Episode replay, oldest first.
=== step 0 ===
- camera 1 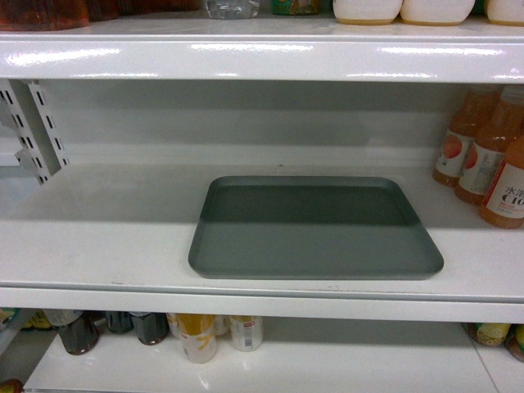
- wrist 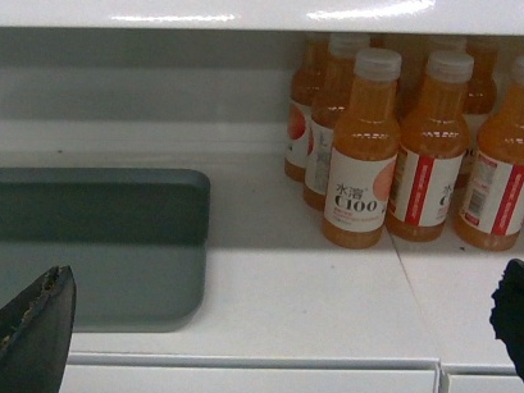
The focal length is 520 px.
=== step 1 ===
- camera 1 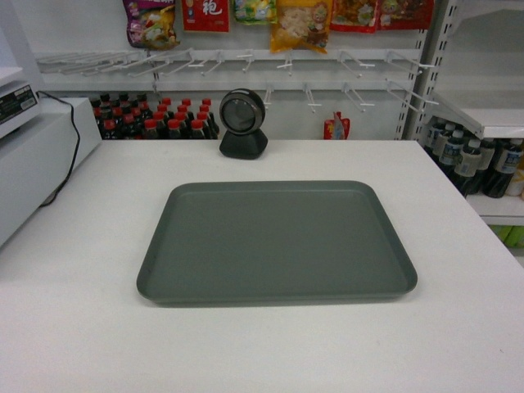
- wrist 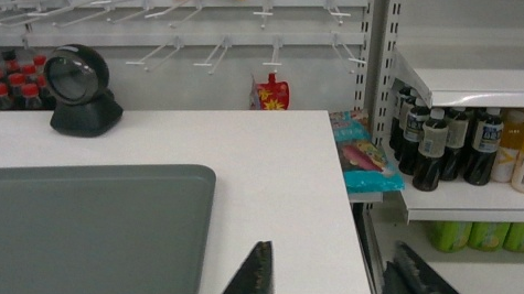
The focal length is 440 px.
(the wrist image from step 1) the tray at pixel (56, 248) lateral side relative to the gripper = left
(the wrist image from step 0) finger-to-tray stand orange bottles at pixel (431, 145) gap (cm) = 43
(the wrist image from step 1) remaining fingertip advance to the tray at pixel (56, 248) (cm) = 27
